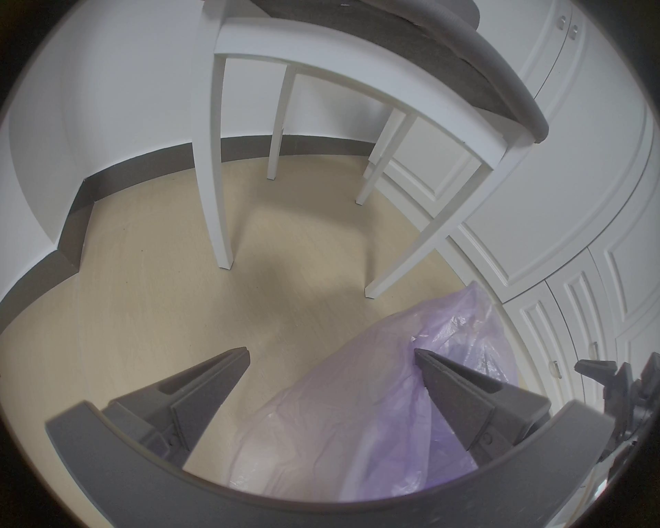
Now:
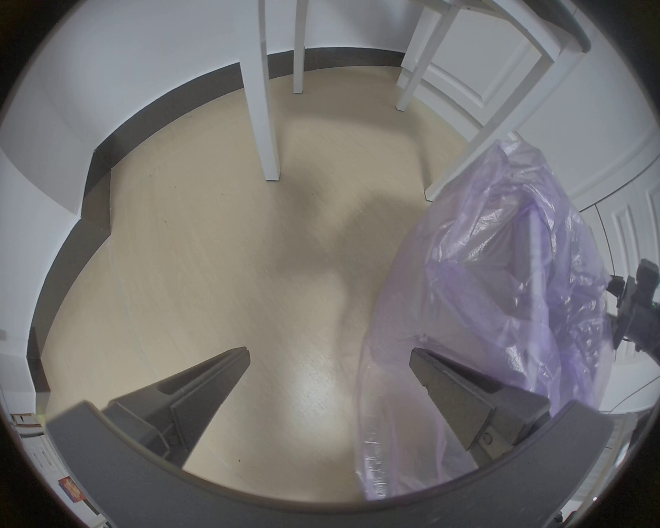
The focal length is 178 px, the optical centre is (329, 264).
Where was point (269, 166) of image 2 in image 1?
[221, 254]
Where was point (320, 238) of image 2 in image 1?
[256, 331]
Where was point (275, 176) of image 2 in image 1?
[227, 265]
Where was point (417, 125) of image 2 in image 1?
[372, 219]
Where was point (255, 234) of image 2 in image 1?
[199, 318]
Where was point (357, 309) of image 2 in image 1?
[281, 400]
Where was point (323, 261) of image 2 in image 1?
[255, 353]
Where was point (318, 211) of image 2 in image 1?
[258, 305]
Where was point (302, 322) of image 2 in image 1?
[229, 405]
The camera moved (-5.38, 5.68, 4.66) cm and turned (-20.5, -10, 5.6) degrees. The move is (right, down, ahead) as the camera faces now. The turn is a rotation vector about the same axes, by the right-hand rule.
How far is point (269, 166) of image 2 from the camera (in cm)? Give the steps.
Same point in image 1: (221, 254)
Lens distortion: too large to triangulate
Depth by eye: about 26.8 cm
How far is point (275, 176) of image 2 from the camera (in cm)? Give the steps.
Same point in image 1: (227, 265)
Lens distortion: too large to triangulate
Depth by eye: about 29.4 cm
